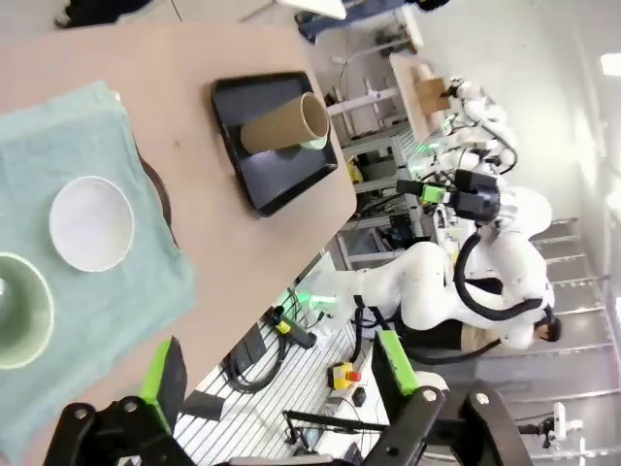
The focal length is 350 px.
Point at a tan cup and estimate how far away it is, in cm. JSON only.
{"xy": [298, 121], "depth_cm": 57.8}
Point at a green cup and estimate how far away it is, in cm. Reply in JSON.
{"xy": [37, 303], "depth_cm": 24.2}
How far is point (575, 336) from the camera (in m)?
3.220
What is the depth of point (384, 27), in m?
4.451
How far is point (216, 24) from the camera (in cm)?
64.9
